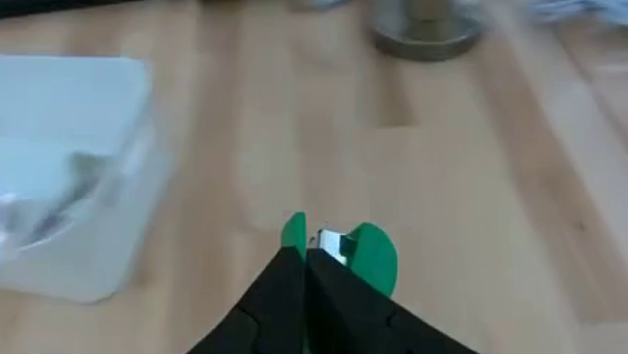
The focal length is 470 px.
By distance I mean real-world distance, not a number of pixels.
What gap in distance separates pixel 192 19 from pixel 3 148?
0.210 m

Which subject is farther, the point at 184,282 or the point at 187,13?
the point at 187,13

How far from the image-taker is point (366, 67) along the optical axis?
0.394m

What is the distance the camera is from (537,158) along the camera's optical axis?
12.92 inches

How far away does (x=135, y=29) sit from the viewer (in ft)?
1.467

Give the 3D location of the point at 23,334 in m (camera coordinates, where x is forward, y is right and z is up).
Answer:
(0.259, -0.172, -0.094)

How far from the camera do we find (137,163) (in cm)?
27.3

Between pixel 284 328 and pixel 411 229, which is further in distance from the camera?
pixel 411 229

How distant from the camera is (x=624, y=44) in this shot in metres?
0.396

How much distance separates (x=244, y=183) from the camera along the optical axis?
0.324 metres

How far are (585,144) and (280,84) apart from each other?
221 millimetres

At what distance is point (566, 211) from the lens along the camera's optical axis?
0.302 metres

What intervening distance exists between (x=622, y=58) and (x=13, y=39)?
1.797ft

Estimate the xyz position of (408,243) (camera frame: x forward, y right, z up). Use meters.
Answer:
(0.292, 0.056, -0.040)

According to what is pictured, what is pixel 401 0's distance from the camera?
16.37 inches

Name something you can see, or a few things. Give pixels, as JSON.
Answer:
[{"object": "small green staple remover", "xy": [354, 253]}]

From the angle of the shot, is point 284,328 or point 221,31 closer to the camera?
point 284,328

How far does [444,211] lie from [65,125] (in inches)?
10.86
